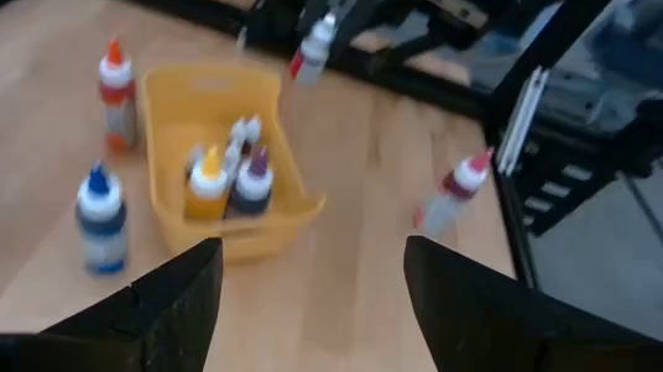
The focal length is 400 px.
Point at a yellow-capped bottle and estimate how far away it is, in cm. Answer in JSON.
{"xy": [207, 189], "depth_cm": 30.3}
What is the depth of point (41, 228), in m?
0.349
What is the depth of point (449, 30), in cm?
27.3
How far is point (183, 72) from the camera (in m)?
0.421
